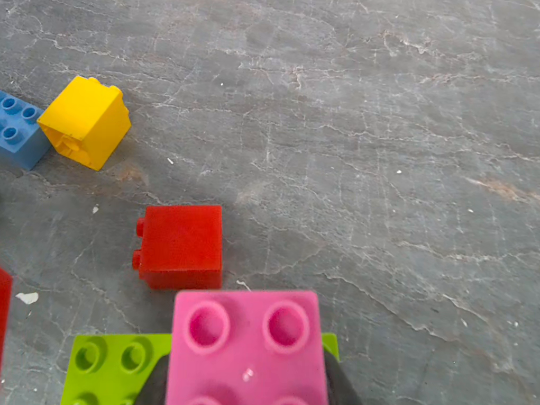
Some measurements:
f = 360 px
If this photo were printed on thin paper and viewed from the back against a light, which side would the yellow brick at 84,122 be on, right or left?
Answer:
right
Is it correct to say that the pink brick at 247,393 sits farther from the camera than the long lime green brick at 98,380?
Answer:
no
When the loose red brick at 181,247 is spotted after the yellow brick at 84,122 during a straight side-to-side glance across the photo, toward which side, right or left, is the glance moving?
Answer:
right
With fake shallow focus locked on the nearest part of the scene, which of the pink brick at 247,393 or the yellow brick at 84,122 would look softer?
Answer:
the yellow brick
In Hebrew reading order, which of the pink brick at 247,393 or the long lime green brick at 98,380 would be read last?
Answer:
the long lime green brick
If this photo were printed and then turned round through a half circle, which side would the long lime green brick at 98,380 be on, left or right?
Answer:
right
